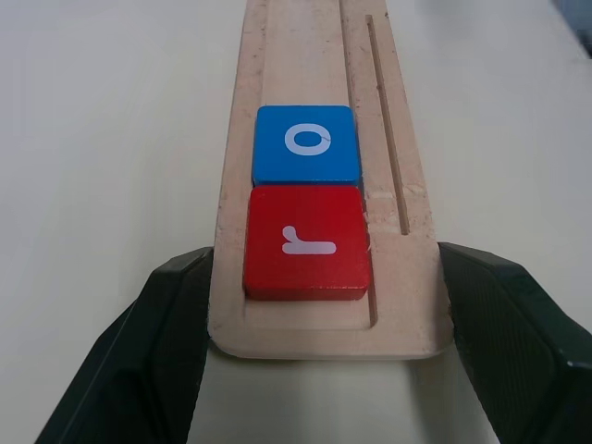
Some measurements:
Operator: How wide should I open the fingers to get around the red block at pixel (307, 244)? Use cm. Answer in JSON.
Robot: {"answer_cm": 3.0}
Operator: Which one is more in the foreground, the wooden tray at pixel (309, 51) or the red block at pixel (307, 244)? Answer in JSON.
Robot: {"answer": "red block"}
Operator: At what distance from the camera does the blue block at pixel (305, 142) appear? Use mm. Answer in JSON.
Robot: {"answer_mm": 110}
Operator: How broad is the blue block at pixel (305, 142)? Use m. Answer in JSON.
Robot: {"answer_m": 0.031}
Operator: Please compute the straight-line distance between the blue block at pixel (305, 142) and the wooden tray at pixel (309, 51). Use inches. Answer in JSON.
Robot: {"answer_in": 2.2}
